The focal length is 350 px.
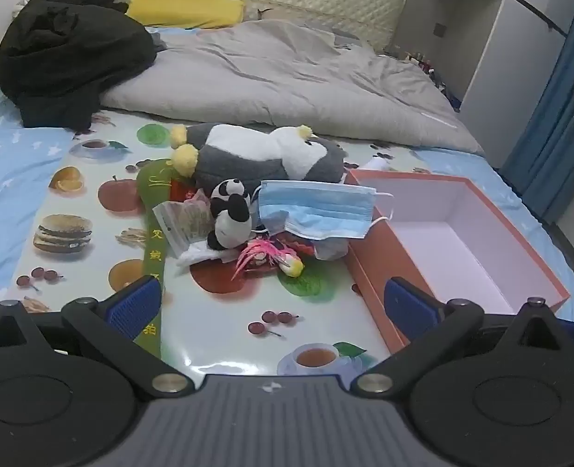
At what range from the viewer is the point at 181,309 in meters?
0.427

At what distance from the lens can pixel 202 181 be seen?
526mm

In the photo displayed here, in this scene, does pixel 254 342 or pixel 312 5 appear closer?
pixel 254 342

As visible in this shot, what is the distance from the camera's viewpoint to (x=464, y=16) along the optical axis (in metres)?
1.738

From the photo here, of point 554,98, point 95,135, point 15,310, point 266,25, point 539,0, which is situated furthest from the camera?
point 554,98

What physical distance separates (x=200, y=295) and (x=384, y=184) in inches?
14.29

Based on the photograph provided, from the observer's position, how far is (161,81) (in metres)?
0.764

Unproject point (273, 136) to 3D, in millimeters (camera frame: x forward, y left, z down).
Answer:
(619, 25, -178)

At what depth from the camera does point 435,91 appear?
1.348 meters

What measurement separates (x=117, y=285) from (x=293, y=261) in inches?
9.72

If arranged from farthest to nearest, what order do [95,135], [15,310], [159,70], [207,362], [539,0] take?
[539,0], [159,70], [95,135], [207,362], [15,310]

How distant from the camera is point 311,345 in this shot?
433 millimetres

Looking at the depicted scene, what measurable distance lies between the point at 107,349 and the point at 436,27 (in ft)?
8.435

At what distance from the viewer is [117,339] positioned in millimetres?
74

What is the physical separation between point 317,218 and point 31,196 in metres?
0.482

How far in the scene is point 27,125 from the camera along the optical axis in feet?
1.964

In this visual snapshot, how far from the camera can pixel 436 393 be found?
0.058 metres

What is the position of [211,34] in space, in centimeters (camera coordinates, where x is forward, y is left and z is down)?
(121.8, 30.4, -80.0)

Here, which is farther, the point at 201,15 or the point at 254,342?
the point at 201,15

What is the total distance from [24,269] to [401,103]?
1231 millimetres

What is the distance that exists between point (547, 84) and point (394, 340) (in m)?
2.542

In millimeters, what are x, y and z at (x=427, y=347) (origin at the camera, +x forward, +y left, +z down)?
(76, -34, 28)

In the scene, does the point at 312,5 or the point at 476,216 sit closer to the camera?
the point at 476,216
